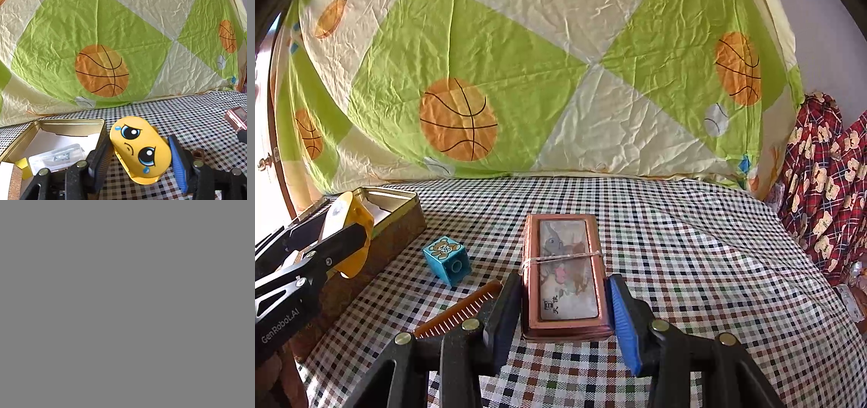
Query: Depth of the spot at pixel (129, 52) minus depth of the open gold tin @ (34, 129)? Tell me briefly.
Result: Roughly 97 millimeters.
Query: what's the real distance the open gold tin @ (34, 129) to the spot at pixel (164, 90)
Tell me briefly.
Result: 411 millimeters or so.
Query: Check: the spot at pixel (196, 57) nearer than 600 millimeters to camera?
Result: yes
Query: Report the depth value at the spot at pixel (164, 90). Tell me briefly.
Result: Maybe 438 millimeters.
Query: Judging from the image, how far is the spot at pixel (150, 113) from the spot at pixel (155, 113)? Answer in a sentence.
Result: They're about 13 millimeters apart.
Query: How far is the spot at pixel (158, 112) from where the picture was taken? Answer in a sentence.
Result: It's about 378 millimeters away.
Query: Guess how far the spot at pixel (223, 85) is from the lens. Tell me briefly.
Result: Close to 471 millimeters.
